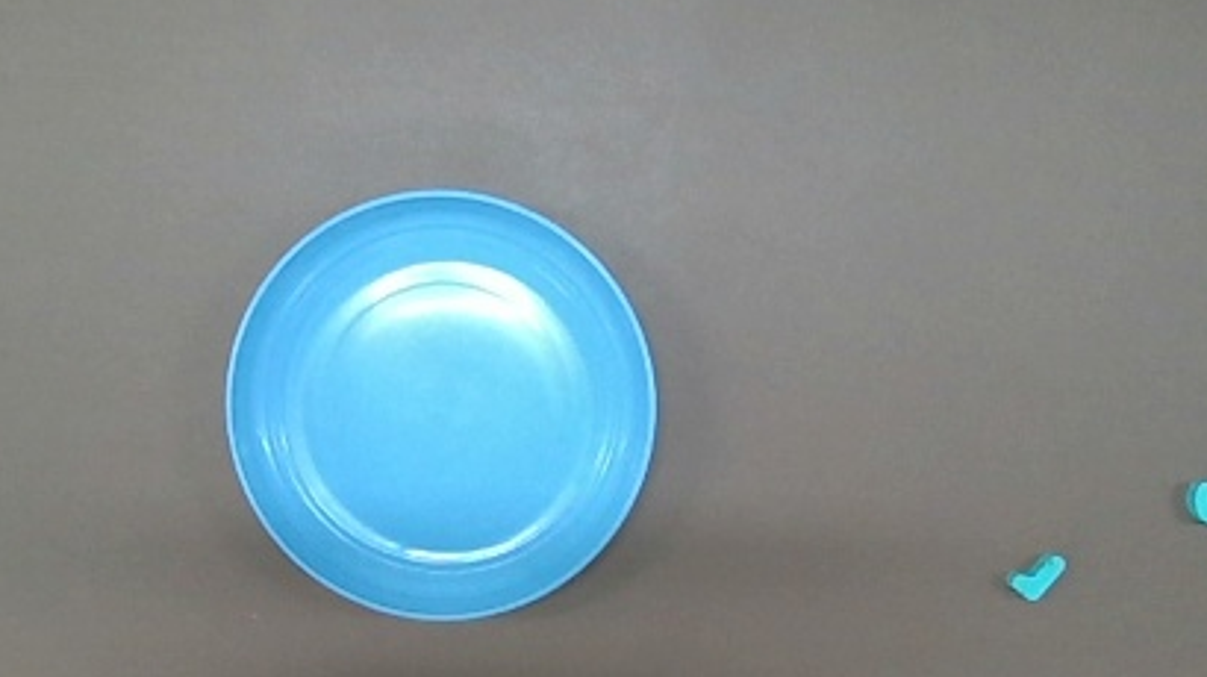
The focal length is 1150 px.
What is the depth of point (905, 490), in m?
0.55
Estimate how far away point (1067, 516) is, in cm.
54.6
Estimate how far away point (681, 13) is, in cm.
51.6
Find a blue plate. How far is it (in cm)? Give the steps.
Pixel: (443, 375)
Edges: (289, 254), (593, 558)
Size in the image = √((593 − 289)² + (558 − 254)²) = 430 px
Real size ≈ 19.6 cm
Depth = focal length × real size / size in the image = 1150 × 19.6 / 430 = 52.4 cm
